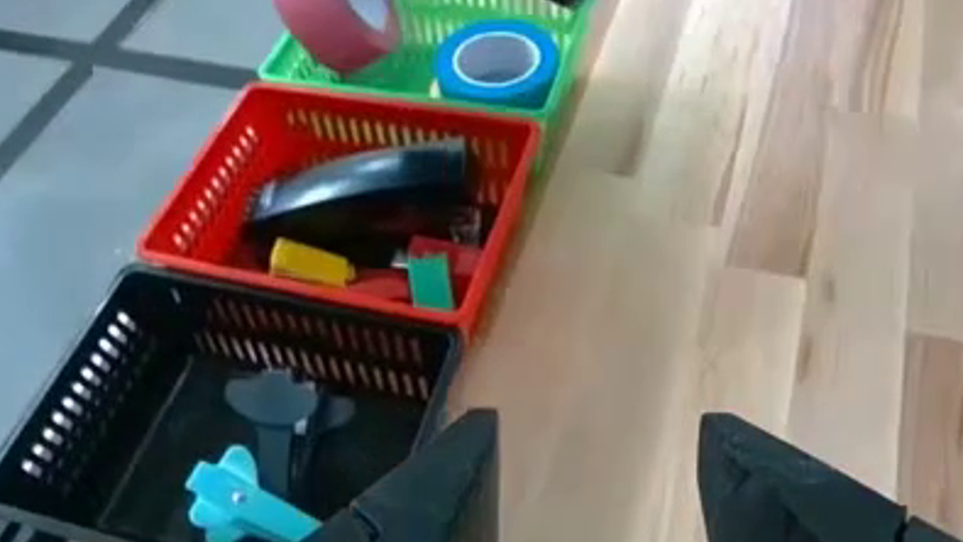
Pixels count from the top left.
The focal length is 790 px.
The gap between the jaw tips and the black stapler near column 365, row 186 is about 0.269 m.
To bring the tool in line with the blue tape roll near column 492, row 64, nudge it left.
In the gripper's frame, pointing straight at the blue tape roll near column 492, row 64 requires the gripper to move up.
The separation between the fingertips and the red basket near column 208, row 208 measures 0.313 m.
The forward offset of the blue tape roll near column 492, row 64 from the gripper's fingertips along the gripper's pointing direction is 0.316 m.
